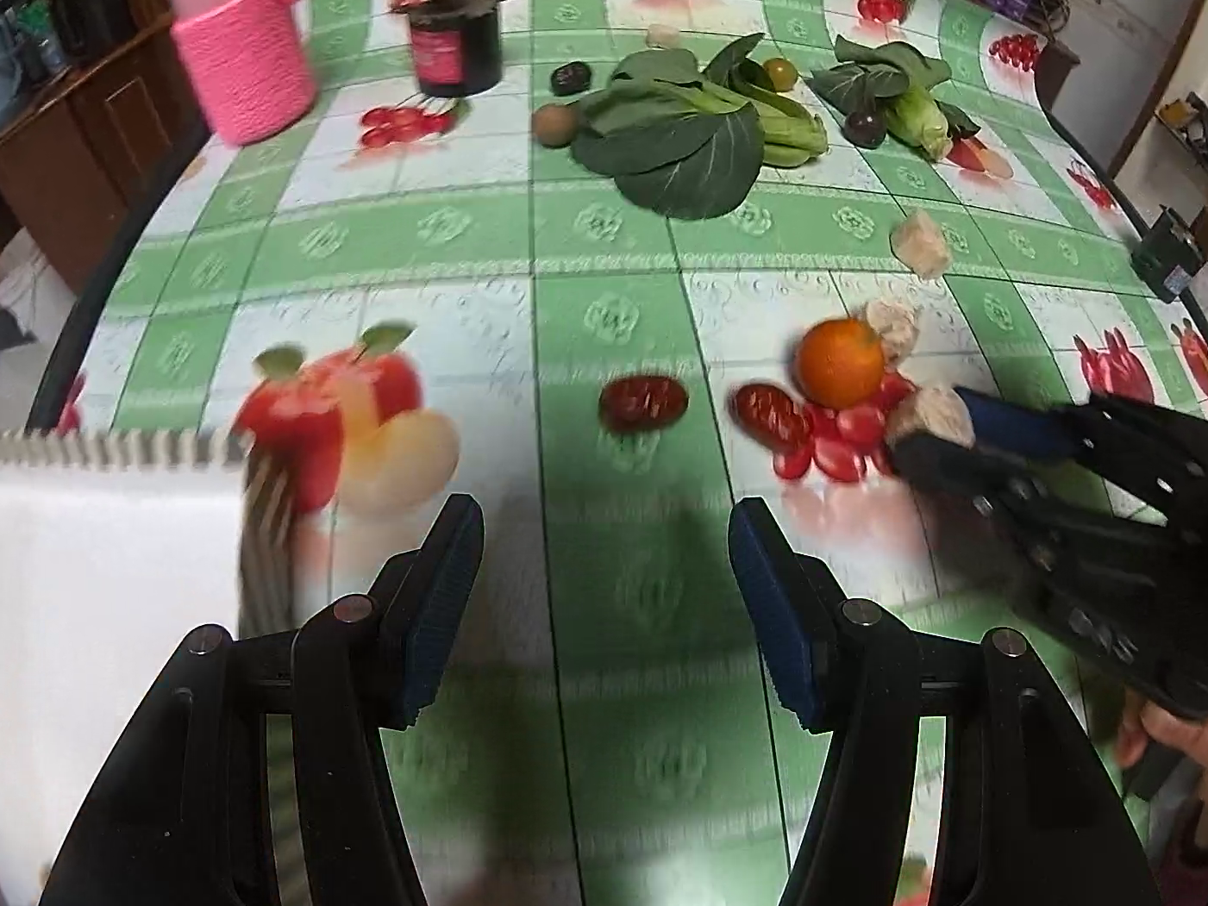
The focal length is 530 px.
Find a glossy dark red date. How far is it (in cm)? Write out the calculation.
Location: (636, 404)
Edges: (599, 408), (687, 398)
Apparent size = √((687 − 599)² + (408 − 398)²) = 89 px
Real size ≈ 2.8 cm
Distance = focal length × real size / apparent size = 530 × 2.8 / 89 = 16.7 cm
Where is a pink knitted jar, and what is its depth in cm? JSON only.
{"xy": [244, 62], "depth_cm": 21.4}
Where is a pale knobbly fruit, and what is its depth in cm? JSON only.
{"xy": [919, 245], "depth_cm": 20.8}
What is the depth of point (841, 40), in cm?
29.0
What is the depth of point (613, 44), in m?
0.331
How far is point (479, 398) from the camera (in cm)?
17.5
